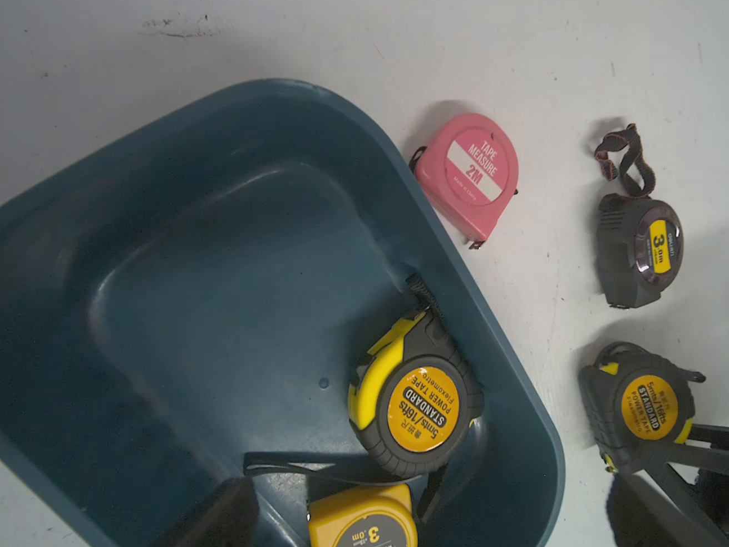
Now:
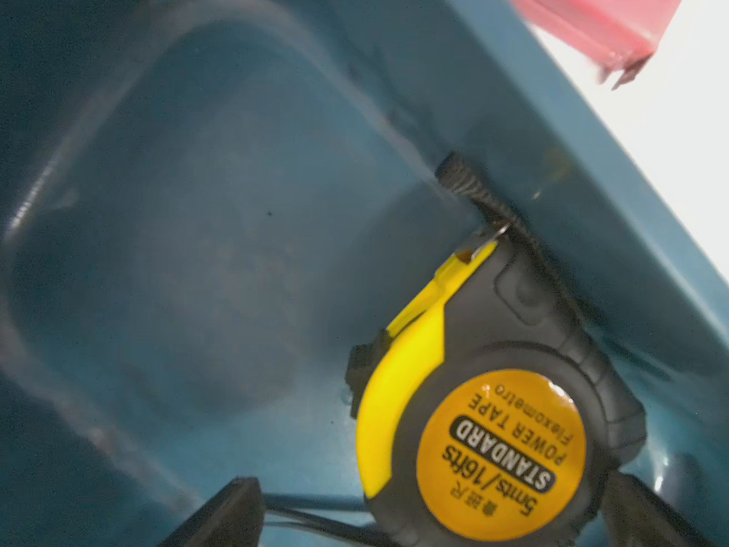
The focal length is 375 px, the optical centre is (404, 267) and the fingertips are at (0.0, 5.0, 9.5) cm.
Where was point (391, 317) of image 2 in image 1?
[369, 347]
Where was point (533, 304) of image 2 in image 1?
[439, 339]
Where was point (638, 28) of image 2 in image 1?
[480, 231]
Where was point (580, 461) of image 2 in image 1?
[456, 412]
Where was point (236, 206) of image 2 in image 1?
[280, 269]
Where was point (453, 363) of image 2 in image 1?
[405, 362]
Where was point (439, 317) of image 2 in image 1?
[401, 342]
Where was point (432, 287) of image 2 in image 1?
[392, 332]
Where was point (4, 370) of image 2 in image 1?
[99, 344]
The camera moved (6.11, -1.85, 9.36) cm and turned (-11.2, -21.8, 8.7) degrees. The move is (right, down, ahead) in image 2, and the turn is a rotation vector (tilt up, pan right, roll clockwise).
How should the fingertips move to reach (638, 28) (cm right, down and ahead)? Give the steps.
In image 1: (480, 231)
Lens distortion: small, but non-square pixels can throw off triangulation
Depth ≈ 9.1 cm
Right of the camera ≈ 5.7 cm
Down from the camera ≈ -5.5 cm
From the fingertips = (right, down, depth) - fingertips = (5.7, -5.5, 9.1) - (0.0, 5.0, 9.5) = (5.7, -10.5, -0.4) cm
Between the fingers? no
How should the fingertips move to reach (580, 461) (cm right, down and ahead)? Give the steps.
In image 1: (456, 412)
Lens distortion: small
Without the rotation = (456, 412) rotated by (11.2, 21.8, -8.7) degrees = (629, 325)
Parallax in y = 325 - 461 = -136 px
Pixels from centre = 325 - 267 = 58 px
Depth = (focal length × move down - pixels from centre × move ahead) / parallax = (375 × (-1.85) - 58 × 9.36) / (-136) = (-693.75 - 542.88) / (-136) = -1236.63 / (-136) = 9.1 cm
Right of the camera ≈ 4.3 cm
Down from the camera ≈ 4.4 cm
From the fingertips = (right, down, depth) - fingertips = (4.3, 4.4, 9.1) - (0.0, 5.0, 9.5) = (4.3, -0.6, -0.4) cm
Between the fingers? maybe
